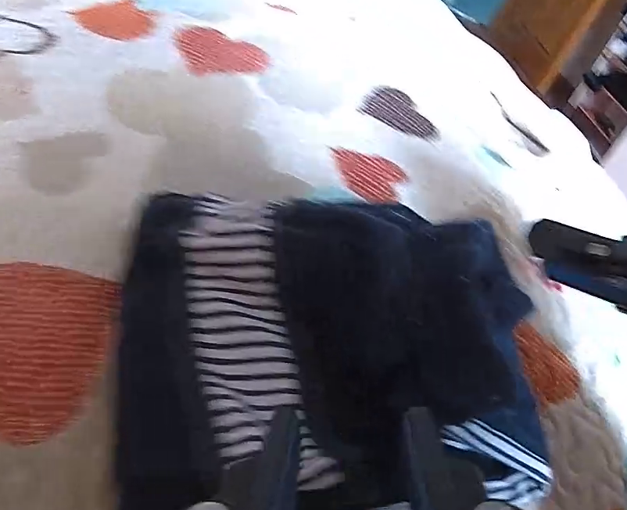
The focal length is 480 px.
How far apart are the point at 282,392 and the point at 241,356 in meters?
0.022

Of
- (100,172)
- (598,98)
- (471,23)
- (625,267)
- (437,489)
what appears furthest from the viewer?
(471,23)

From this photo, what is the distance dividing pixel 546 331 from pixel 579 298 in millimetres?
63

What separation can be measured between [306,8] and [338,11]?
0.177ft

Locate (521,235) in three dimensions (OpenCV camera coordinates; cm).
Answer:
(15.9, -1.7, 34.6)

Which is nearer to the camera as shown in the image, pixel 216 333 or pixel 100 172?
pixel 216 333

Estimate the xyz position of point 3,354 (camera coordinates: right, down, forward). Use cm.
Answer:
(-13.6, 4.0, 17.5)

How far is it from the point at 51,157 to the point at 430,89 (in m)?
0.374

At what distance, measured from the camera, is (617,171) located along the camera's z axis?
5.043 feet

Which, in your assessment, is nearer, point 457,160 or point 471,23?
point 457,160

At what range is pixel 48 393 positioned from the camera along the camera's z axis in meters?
0.172

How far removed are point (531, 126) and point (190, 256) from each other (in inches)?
17.14

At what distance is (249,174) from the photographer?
30.1 cm

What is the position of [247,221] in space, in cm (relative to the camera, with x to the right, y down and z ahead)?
(-3.0, -1.5, 22.0)

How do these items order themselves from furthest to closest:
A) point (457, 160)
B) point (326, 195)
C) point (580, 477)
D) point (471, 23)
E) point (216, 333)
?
1. point (471, 23)
2. point (457, 160)
3. point (326, 195)
4. point (580, 477)
5. point (216, 333)

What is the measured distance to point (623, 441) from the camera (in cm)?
24.2

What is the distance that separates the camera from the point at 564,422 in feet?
0.782

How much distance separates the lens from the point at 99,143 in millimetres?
280

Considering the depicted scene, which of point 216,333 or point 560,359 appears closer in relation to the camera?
point 216,333

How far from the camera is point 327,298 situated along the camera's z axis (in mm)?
208

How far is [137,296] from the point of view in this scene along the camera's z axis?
7.76 inches

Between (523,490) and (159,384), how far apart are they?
16.3 cm

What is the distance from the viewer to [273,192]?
0.296 metres
